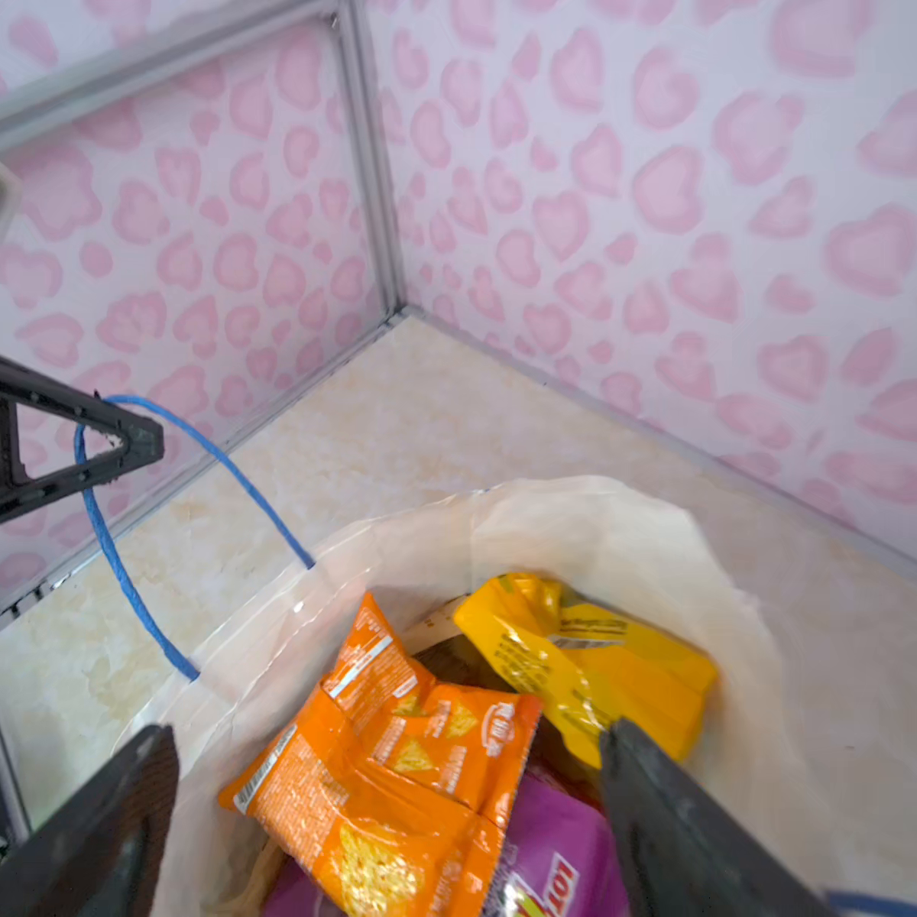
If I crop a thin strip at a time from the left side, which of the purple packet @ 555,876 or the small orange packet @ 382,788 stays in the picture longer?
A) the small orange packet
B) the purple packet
B
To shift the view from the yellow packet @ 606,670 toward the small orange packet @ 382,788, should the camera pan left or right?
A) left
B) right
A
